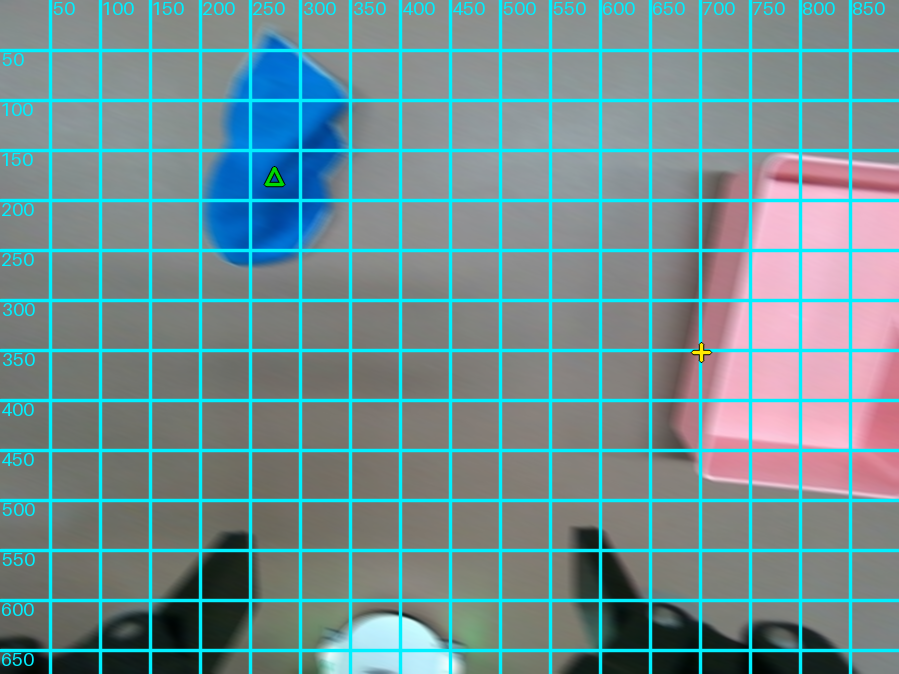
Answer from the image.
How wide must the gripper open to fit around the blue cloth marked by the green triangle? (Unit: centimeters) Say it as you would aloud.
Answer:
Eleven centimetres.
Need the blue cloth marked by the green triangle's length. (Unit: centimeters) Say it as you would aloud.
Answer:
Twenty-three centimetres.
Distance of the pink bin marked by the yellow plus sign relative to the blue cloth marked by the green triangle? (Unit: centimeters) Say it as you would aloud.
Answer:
Forty-nine centimetres.
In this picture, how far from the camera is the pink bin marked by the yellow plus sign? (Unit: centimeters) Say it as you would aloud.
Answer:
Fifty-nine centimetres.
